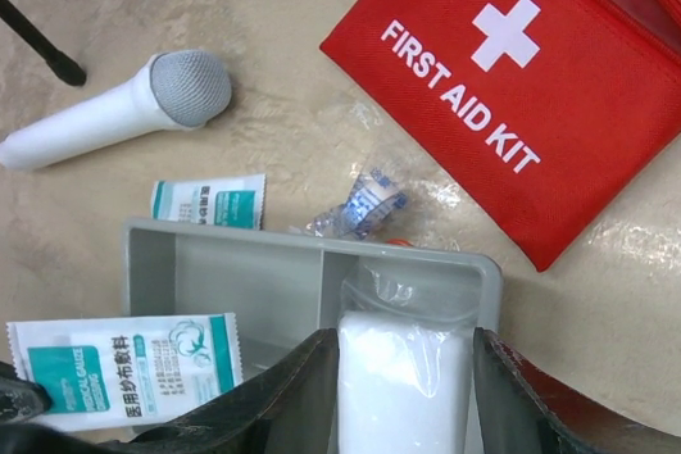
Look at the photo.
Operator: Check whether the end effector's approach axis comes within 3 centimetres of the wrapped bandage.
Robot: No.
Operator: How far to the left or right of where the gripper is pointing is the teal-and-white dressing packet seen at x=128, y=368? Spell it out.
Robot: Left by thirteen centimetres.
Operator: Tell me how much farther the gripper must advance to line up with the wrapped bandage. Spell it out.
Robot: Twelve centimetres.
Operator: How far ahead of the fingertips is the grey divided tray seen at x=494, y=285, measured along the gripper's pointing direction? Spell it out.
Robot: Five centimetres.
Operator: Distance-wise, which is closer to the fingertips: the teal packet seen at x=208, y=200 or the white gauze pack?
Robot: The white gauze pack.
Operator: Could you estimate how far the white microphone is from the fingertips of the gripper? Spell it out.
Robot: Thirty centimetres.
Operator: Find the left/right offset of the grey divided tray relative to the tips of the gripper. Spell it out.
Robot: Right by four centimetres.
